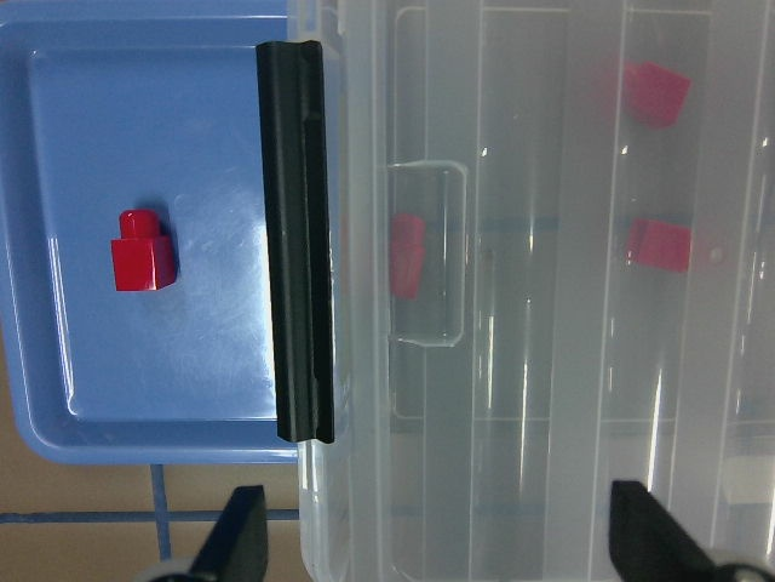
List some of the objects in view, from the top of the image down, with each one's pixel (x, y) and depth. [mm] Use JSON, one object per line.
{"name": "red toy block", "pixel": [654, 95], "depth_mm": 399}
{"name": "blue plastic tray", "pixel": [107, 108], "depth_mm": 407}
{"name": "red toy block", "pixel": [652, 243], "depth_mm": 418}
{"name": "red toy block", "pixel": [407, 254], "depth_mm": 389}
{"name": "red toy block", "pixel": [143, 258], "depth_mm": 396}

